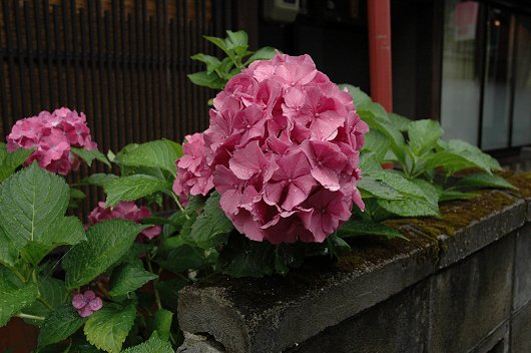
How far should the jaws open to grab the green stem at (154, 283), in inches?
0.2 inches.
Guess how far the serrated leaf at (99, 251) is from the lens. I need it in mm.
924 millimeters.
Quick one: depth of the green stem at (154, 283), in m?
1.114 meters.
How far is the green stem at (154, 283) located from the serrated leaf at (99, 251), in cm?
20.3 centimeters.
